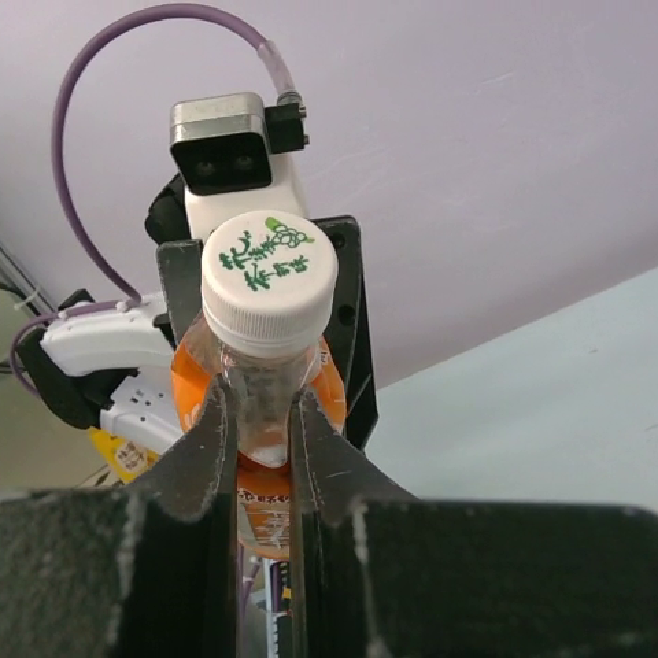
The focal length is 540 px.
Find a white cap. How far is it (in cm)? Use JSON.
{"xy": [269, 263], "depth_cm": 11.0}
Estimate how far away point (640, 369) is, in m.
0.631
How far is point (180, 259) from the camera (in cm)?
24.3
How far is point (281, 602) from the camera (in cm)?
61.9
